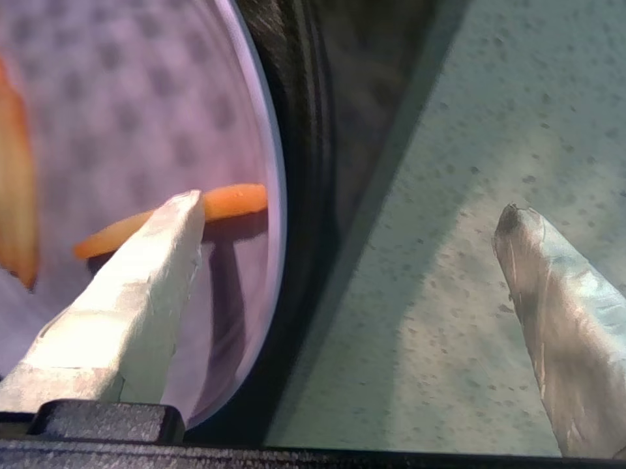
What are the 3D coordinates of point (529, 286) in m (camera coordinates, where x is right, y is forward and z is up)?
(0.053, 0.104, -0.013)

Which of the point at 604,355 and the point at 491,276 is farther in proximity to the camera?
the point at 491,276

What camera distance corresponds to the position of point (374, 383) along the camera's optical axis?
198 mm

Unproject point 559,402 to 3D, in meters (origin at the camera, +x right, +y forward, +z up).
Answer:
(0.054, 0.092, -0.037)

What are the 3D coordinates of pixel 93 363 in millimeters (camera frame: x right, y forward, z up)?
(-38, 71, -22)

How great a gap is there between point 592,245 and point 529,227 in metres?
0.060

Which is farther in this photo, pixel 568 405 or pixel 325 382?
pixel 325 382

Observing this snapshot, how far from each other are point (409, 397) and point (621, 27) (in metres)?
0.161

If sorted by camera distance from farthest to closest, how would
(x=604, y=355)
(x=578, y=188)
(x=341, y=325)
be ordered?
1. (x=341, y=325)
2. (x=578, y=188)
3. (x=604, y=355)

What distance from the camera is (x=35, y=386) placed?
0.067m

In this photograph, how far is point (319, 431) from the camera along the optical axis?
0.218 metres

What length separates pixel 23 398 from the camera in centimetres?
6.5

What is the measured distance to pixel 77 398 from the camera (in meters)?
0.065

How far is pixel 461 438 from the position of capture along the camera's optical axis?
0.616 feet

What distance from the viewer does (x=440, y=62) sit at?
0.148 metres

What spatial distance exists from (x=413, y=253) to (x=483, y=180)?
0.129ft

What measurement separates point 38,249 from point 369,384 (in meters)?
0.165

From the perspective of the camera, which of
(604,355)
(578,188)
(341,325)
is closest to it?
(604,355)

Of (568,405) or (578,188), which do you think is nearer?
(568,405)

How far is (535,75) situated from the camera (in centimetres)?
14.0

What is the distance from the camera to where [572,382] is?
0.087 m

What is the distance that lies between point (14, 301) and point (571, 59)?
24.2cm
